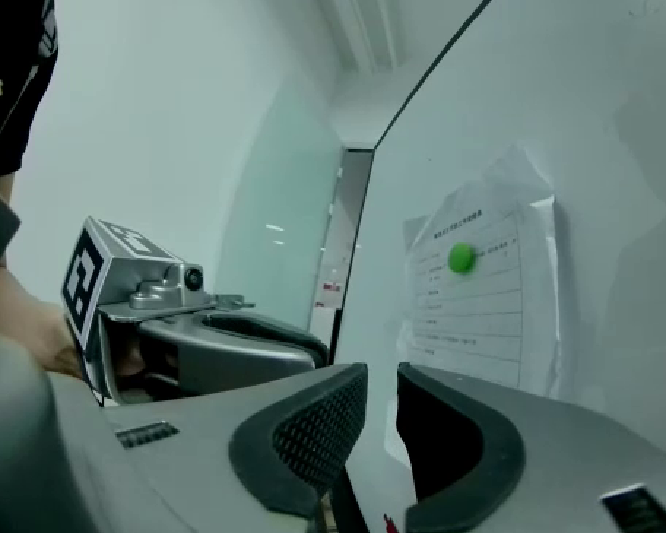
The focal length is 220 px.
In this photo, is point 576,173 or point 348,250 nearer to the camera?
point 576,173

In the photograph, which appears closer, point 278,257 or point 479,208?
point 479,208

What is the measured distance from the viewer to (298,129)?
4.271 feet

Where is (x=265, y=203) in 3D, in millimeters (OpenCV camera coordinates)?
(-379, -337, 1196)

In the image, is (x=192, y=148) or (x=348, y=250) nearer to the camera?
(x=192, y=148)

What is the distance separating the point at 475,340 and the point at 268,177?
4.125ft

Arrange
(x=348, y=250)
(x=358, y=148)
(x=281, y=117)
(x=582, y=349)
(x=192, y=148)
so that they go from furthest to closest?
(x=348, y=250) → (x=358, y=148) → (x=281, y=117) → (x=192, y=148) → (x=582, y=349)

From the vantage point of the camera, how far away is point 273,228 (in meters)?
1.29

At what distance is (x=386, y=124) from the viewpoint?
1721 millimetres

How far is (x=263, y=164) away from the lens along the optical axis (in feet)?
3.69

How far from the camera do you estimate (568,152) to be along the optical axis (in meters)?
0.08

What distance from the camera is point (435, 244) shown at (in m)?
0.23

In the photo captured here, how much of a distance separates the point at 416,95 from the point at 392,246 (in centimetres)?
36.6

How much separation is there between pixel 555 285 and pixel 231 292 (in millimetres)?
1181

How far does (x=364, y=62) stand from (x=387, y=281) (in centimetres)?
260.3

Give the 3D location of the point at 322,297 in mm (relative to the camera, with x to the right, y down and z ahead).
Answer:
(-118, 321, 2335)

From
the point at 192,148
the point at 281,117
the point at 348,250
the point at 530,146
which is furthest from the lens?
the point at 348,250

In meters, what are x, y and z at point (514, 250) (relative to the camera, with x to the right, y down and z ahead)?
(0.129, -0.010, 0.123)

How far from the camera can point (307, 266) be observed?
5.361ft

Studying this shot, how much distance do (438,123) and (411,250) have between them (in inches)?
8.27

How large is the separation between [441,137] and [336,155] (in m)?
1.68

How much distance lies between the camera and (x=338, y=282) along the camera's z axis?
2.42 metres

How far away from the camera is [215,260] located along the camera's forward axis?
1240mm
